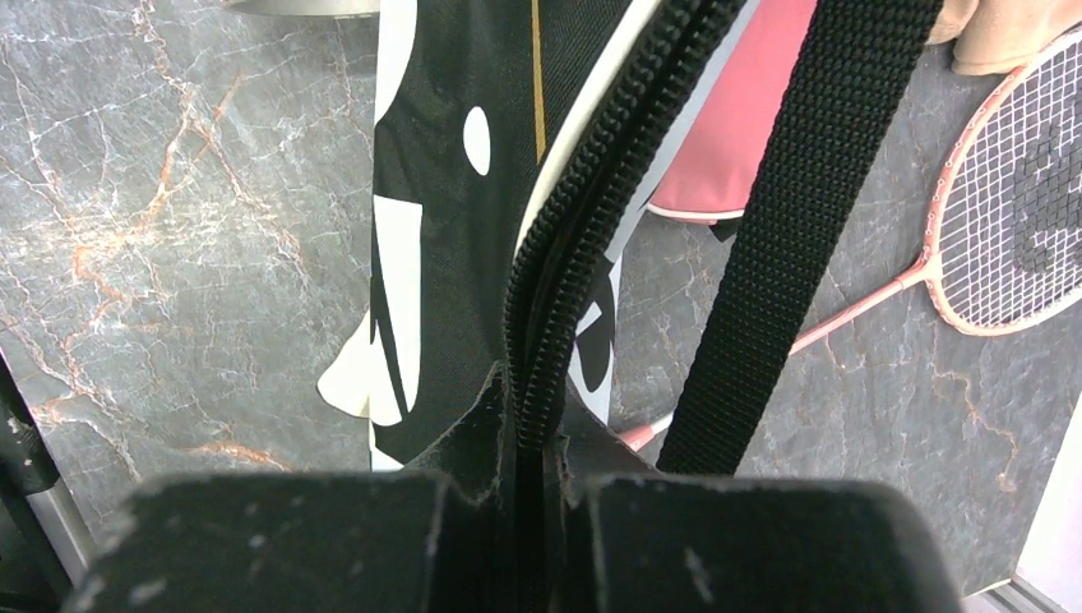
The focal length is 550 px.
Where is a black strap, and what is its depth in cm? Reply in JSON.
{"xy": [865, 38], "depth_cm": 7.5}
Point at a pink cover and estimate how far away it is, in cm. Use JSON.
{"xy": [704, 190], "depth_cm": 25.2}
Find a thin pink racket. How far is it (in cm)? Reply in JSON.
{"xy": [997, 267], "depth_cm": 37.0}
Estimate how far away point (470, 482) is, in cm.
7.2
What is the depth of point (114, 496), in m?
0.264
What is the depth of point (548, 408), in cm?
9.1
